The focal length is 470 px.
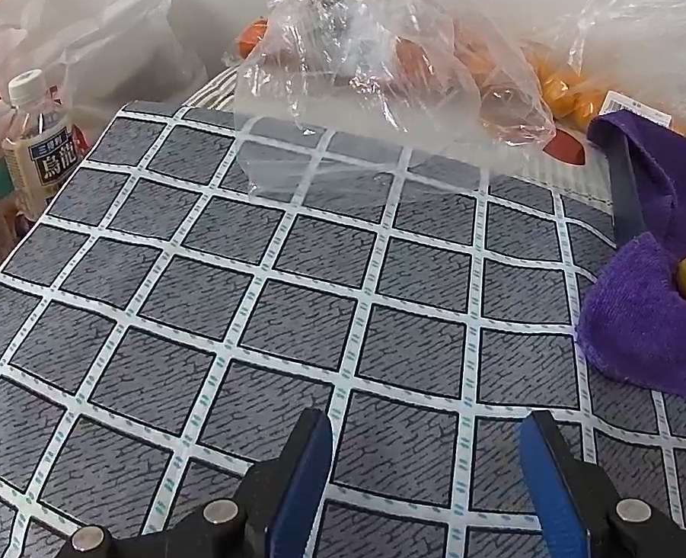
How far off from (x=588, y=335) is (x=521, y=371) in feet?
0.101

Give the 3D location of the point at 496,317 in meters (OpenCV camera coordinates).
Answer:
(0.060, 0.015, 0.178)

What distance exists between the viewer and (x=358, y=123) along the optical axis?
0.811 feet

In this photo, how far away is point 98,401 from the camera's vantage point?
5.50 inches

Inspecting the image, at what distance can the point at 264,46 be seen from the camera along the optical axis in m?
0.246

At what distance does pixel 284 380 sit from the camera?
6.05 inches

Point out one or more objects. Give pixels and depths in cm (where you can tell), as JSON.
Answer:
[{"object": "water bottle", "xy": [38, 147]}, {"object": "checked cloth", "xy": [250, 322], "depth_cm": 17.0}]

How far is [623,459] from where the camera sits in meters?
0.135

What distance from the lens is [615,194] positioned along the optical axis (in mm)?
234

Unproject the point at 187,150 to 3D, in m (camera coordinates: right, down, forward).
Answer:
(-0.082, -0.066, 0.229)

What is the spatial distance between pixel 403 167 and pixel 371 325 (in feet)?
0.318

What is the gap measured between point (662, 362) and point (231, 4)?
50.6 cm

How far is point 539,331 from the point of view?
17.1cm

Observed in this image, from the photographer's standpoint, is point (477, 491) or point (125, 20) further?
point (125, 20)

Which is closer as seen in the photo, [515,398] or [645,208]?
[515,398]

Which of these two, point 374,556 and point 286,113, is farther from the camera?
point 286,113

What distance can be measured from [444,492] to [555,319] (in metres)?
0.086

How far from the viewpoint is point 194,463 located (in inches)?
5.09
